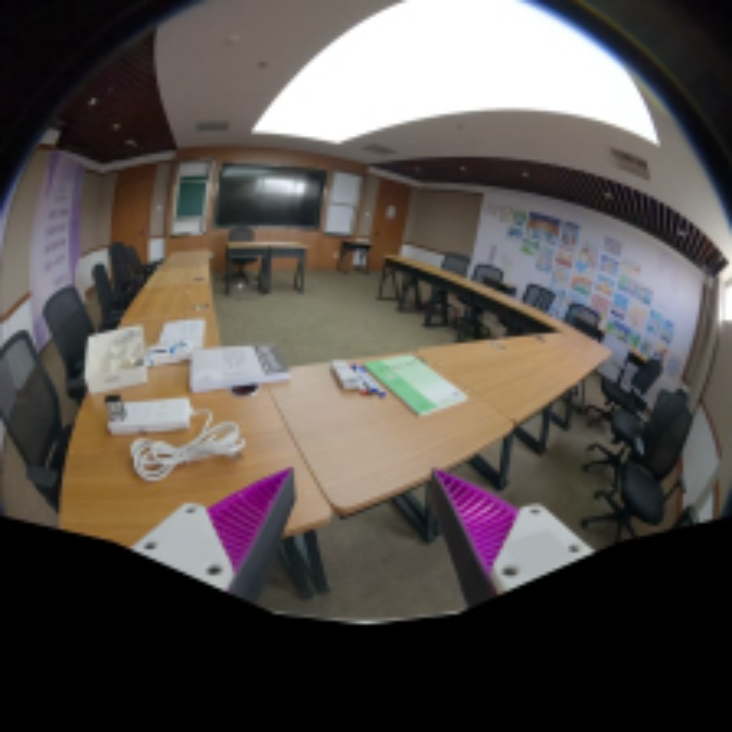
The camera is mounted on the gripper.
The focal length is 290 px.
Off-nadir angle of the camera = 62°
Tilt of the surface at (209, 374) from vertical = 89°
